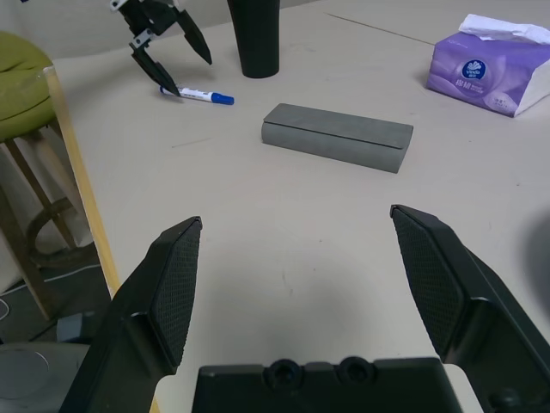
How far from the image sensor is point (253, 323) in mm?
231

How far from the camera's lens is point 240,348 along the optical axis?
218 millimetres

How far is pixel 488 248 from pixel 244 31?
0.43 metres

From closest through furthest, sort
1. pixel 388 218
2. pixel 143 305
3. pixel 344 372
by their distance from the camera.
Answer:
pixel 344 372, pixel 143 305, pixel 388 218

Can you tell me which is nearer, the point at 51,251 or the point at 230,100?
the point at 230,100

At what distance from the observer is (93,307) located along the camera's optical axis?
1.12 m

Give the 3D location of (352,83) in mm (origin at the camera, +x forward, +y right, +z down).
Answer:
(497, 121, -180)

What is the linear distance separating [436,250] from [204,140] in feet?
1.17

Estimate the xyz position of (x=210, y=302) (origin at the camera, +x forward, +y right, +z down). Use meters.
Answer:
(0.245, -0.044, 0.070)

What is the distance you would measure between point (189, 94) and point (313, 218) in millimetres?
308

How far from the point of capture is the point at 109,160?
395 millimetres

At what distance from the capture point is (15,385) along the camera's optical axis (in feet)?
1.36

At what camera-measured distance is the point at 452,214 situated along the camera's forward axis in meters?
0.29

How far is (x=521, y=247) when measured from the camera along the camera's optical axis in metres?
0.26

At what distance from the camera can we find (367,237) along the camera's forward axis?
0.917ft

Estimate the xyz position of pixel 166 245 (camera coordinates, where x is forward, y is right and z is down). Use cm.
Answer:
(10.2, -3.2, 1.2)

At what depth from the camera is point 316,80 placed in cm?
51.7

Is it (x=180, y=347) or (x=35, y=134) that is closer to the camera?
(x=180, y=347)

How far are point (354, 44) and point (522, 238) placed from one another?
48.2 cm

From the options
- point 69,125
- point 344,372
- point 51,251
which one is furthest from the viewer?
point 51,251

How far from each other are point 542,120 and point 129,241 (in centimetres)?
46.9

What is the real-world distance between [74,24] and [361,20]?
825 millimetres
